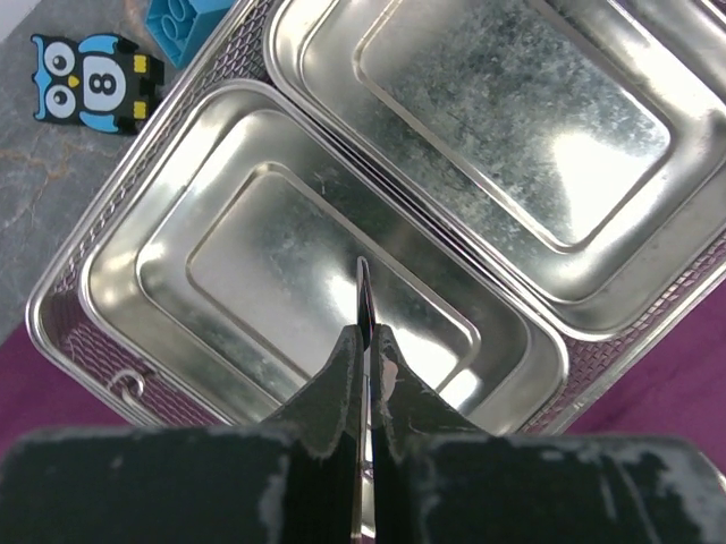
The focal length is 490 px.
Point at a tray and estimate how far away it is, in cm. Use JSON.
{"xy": [548, 113], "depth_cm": 27.1}
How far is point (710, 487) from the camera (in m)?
0.031
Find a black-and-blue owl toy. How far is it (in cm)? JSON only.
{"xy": [96, 79], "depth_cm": 27.4}
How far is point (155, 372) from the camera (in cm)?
27.0
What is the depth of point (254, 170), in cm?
28.8
